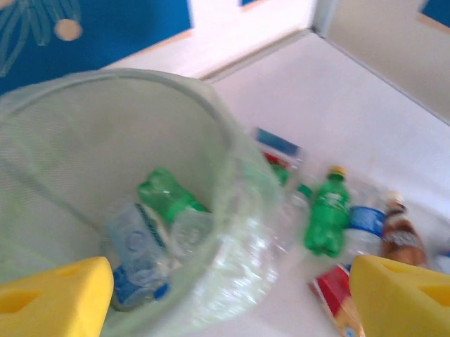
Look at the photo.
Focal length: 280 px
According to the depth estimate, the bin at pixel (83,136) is thirteen inches from the camera.
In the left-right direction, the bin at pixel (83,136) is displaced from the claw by seven inches to the left.
